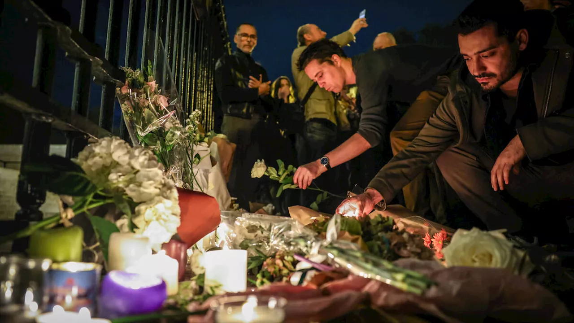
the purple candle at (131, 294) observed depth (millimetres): 714
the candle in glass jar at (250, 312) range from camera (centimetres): 63
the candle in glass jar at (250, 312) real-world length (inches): 3
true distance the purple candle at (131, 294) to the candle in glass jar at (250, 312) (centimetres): 18
